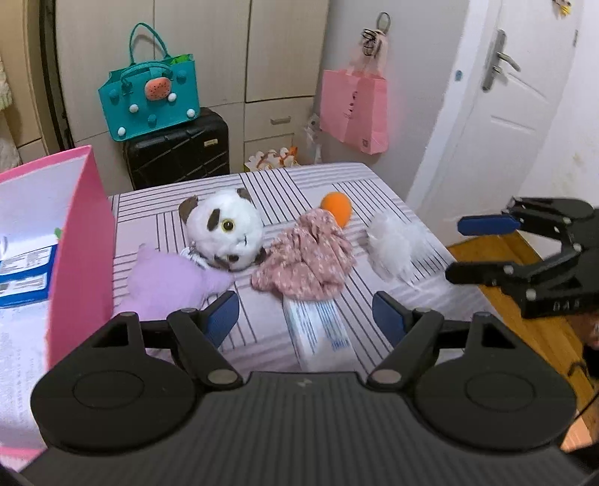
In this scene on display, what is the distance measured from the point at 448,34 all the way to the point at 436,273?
672 millimetres

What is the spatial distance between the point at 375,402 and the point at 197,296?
7.97 inches

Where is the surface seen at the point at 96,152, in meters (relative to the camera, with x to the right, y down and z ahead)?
(-0.754, -0.289, 0.789)

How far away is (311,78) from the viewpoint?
3.613 ft

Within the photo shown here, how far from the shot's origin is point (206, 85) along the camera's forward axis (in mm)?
890

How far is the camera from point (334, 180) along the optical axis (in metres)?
0.423

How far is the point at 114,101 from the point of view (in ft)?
1.938

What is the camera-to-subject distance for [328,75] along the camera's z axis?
928mm

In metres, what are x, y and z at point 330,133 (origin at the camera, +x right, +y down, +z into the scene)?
(0.103, -0.375, 1.023)

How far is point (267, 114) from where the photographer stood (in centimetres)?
112.3

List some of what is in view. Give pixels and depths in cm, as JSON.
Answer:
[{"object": "striped bed", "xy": [389, 194], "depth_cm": 41.9}, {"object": "plush cat", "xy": [225, 231], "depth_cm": 22.9}, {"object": "purple toy", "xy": [164, 280], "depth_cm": 21.2}, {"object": "pink box", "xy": [82, 243], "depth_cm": 17.0}, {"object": "white packet", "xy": [322, 336], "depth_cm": 21.4}, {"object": "floral cloth", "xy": [305, 258], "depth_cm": 25.2}]

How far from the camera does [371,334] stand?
24.3 centimetres

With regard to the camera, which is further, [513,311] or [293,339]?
[513,311]

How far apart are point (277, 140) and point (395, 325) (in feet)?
4.034

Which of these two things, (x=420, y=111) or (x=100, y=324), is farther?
(x=420, y=111)

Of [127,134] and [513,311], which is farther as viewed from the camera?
[513,311]

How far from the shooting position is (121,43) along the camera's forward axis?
1.972 feet

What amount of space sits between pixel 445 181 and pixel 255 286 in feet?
2.898
